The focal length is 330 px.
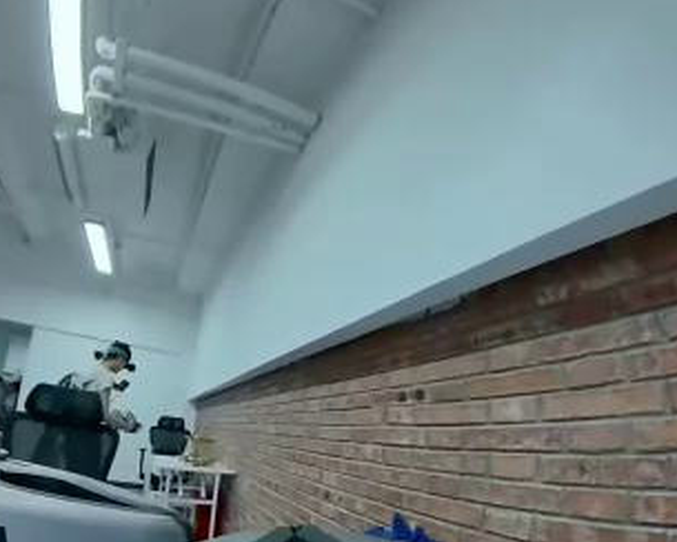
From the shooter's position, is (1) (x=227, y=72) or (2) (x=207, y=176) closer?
(1) (x=227, y=72)

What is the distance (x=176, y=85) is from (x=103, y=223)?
1.874 meters

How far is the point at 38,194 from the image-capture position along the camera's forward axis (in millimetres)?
3131

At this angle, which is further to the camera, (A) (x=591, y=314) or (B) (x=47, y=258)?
(B) (x=47, y=258)

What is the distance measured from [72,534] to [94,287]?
5.260 meters

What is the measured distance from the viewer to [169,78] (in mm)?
1715

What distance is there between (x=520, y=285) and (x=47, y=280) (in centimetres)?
546.6

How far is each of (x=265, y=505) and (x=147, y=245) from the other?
3425mm

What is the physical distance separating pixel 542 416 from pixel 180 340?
4680mm

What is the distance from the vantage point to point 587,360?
54.3 cm

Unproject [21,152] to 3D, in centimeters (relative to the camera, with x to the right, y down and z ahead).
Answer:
(-305.1, -141.2, 257.7)

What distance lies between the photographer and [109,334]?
3961 mm

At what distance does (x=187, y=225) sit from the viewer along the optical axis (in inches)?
137.83

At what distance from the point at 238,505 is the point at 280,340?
1.301 m

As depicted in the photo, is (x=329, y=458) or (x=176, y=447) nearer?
(x=329, y=458)

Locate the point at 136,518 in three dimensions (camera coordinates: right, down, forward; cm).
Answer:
(-6.8, 8.0, 7.9)

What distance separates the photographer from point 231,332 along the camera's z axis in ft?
8.329

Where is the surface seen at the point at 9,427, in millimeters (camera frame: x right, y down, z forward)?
(-1336, 549, 882)

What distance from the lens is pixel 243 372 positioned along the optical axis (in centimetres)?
199.5

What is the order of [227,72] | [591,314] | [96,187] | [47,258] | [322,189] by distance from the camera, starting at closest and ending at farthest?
[591,314] → [322,189] → [227,72] → [96,187] → [47,258]

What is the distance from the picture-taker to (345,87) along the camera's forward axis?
1.764 m

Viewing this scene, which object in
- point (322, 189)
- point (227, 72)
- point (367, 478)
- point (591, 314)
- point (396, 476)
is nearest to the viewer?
point (591, 314)

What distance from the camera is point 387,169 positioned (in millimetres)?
1138
